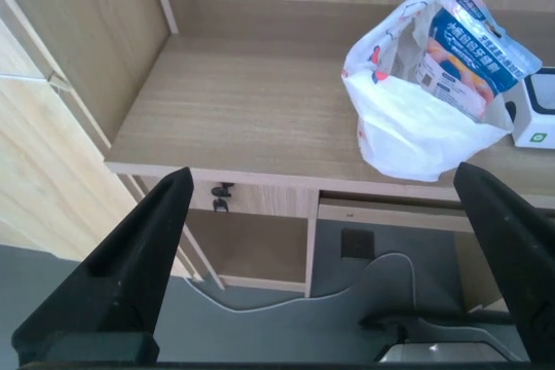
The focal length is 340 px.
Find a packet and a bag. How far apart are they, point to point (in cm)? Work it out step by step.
Packet: pixel (474, 63), depth ≈ 41.5 cm
Bag: pixel (421, 102), depth ≈ 40.0 cm
Gap across the image ≈ 8.8 cm
Depth gap = 41.5 - 40.0 = 1.5 cm
Total distance = sqrt(gap across the image^2 + depth gap^2) = sqrt(8.8^2 + 1.5^2) = 8.9 cm
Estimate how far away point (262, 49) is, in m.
0.65
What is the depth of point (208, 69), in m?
0.61
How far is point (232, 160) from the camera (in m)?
0.49
